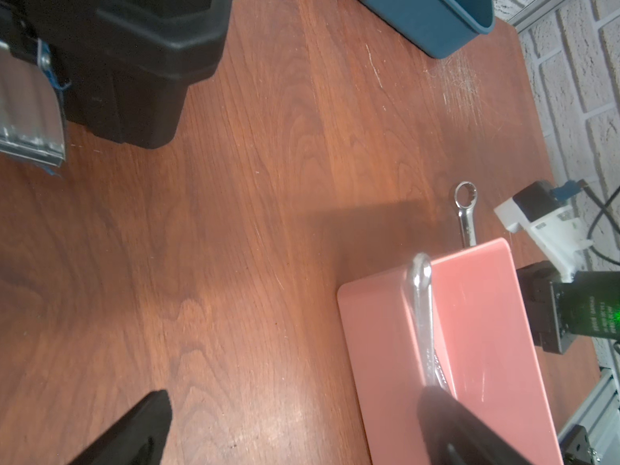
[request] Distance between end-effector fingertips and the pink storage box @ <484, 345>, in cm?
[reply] roughly 26.9 centimeters
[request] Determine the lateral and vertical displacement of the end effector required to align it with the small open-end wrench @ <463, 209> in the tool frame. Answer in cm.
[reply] Go 22.7 centimeters to the right and 4.2 centimeters down.
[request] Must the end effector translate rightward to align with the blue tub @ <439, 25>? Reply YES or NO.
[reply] YES.
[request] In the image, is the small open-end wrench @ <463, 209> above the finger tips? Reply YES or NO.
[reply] YES.
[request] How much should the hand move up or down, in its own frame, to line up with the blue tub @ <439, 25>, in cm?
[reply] The up/down offset of the blue tub @ <439, 25> from the tool axis, in the end effector's frame, is 16.4 centimeters up.
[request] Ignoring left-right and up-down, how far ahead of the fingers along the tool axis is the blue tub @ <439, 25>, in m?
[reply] 0.353 meters.
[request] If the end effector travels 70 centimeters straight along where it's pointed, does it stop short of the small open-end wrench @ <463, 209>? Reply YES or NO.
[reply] NO.
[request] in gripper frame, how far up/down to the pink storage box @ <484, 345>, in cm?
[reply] In the end effector's frame, the vertical correction needed to align with the pink storage box @ <484, 345> is 12.7 centimeters down.
